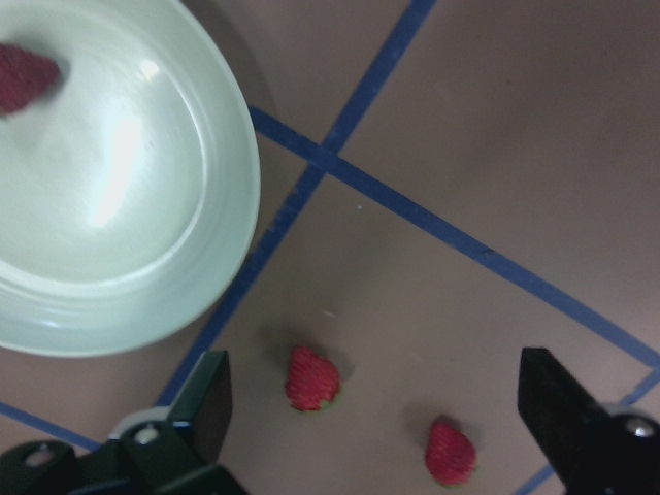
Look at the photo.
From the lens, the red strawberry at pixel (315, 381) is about 28 centimetres away.
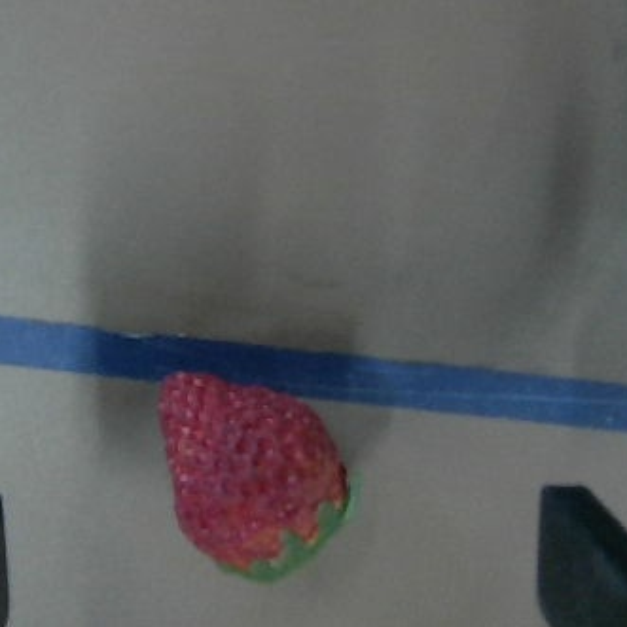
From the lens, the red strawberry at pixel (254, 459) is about 15 centimetres away.
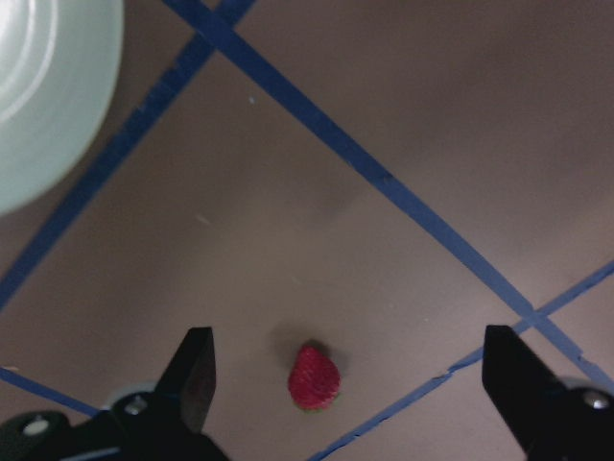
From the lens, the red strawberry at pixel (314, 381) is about 26 centimetres away.
